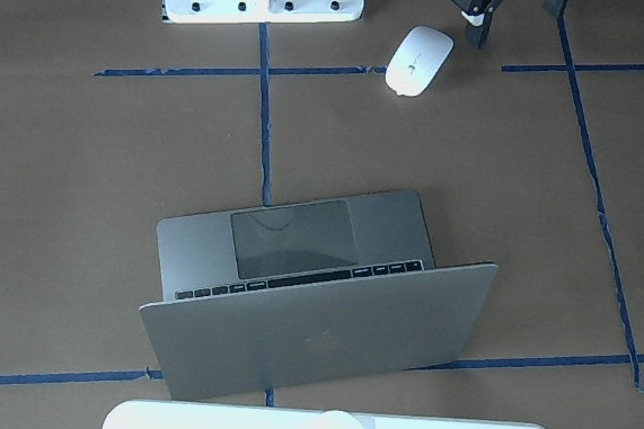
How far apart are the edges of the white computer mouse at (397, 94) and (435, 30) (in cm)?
10.9
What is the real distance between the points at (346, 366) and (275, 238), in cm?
17.2
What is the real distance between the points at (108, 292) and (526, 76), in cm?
59.4
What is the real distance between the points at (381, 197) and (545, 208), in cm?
19.7
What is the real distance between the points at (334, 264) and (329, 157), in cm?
14.9
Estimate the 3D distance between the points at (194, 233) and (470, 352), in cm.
33.7
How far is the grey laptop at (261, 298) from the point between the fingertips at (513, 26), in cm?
33.5
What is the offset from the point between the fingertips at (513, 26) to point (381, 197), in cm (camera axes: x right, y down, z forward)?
-10.2, 13.2, 22.0
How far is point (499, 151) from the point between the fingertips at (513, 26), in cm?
27.9
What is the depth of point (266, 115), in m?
0.97
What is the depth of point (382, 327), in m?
0.72
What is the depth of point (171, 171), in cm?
92.9
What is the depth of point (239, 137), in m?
0.96
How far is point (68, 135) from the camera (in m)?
0.95
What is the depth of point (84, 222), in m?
0.90
